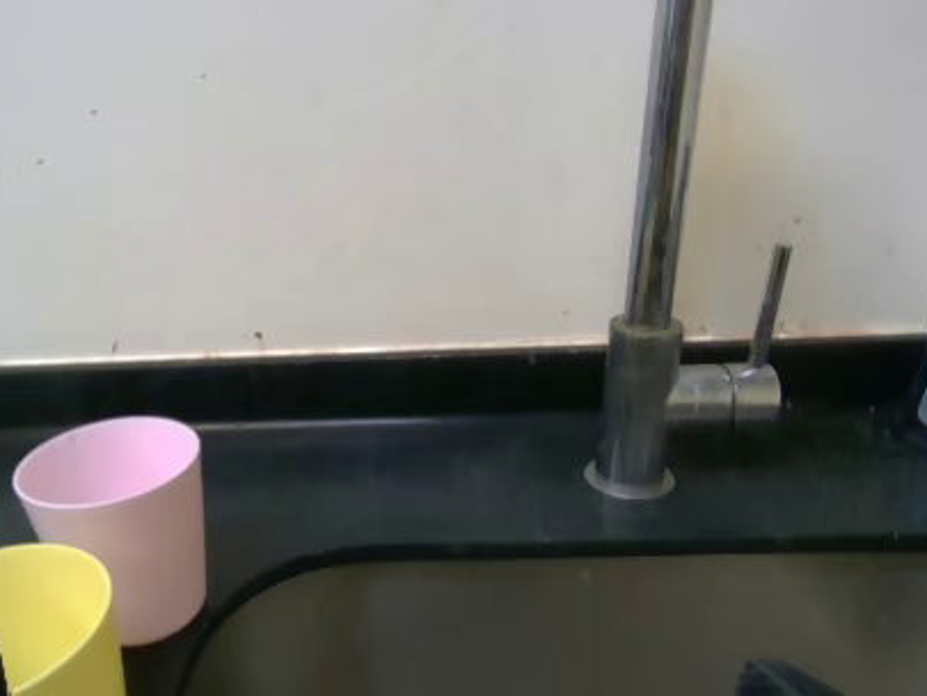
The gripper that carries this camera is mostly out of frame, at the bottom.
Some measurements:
[request] Right or left: which way to slide the gripper toward the pink cup @ [122, 472]?
[reply] Left
[request] What lateral offset separates the yellow cup @ [30, 587] from the gripper's fingertips?
[reply] Left: 4.7 inches
[request] The pink cup @ [122, 472] is how far from the camera?
[reply] Roughly 13.7 inches
